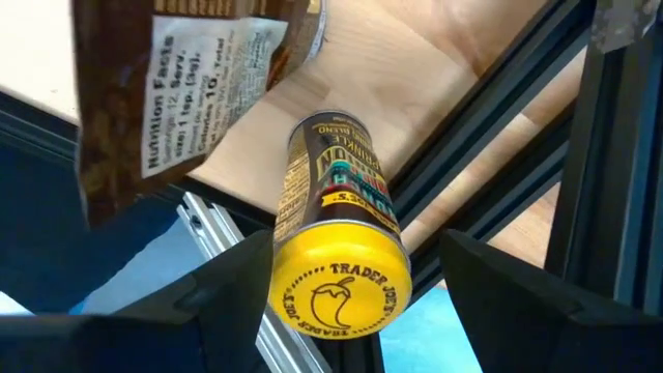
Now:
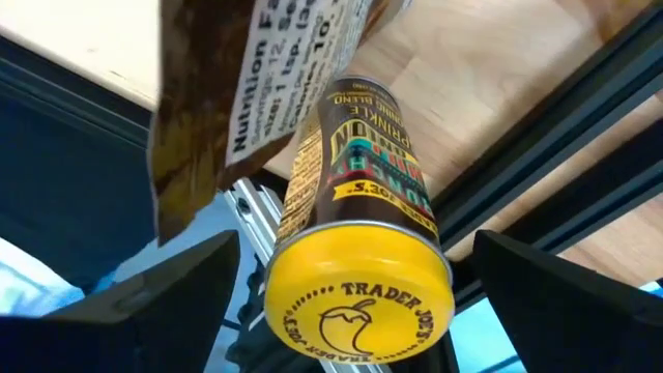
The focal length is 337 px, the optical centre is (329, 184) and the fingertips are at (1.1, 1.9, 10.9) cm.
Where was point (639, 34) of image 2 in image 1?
[499, 72]
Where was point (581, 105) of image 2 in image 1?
[464, 126]
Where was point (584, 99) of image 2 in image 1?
[466, 122]
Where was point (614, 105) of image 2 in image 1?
[490, 124]
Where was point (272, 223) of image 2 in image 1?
[222, 236]
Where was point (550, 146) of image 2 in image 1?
[447, 160]
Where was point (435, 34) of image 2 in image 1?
[346, 72]
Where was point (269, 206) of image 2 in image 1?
[219, 221]
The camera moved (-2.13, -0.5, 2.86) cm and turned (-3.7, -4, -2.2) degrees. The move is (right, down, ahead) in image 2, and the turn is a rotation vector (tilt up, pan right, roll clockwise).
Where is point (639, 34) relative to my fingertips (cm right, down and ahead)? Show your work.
In image 1: (499, 72)
Lens distortion: small
With the camera's turn undone = (499, 72) rotated by (3.7, 4, 2.2) degrees = (539, 50)
Parallax in x = 539 − 639 = -100 px
Pixels from centre = 539 − 329 = 210 px
Depth = (focal length × move right − pixels from centre × move ahead) ÷ parallax = (337 × (-2.13) − 210 × 2.86) ÷ (-100) = (-717.81 − 600.6) ÷ (-100) = -1318.41 ÷ (-100) = 13.2 cm
Right of the camera ≈ 12.3 cm
Down from the camera ≈ -5.9 cm
Offset = (right, down, depth) − fingertips = (12.3, -5.9, 13.2) − (1.1, 1.9, 10.9) = (11.2, -7.8, 2.3) cm
Is that point where the fingertips would close? no
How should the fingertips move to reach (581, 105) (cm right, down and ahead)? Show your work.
In image 1: (464, 126)
Lens distortion: small
With the camera's turn undone = (464, 126) rotated by (3.7, 4, 2.2) degrees = (497, 107)
Parallax in x = 497 − 581 = -84 px
Pixels from centre = 497 − 329 = 168 px
Depth = (focal length × move right − pixels from centre × move ahead) ÷ parallax = (337 × (-2.13) − 168 × 2.86) ÷ (-84) = (-717.81 − 480.48) ÷ (-84) = -1198.29 ÷ (-84) = 14.3 cm
Right of the camera ≈ 10.9 cm
Down from the camera ≈ -3.4 cm
Offset = (right, down, depth) − fingertips = (10.9, -3.4, 14.3) − (1.1, 1.9, 10.9) = (9.8, -5.3, 3.4) cm
Is that point where the fingertips would close? no
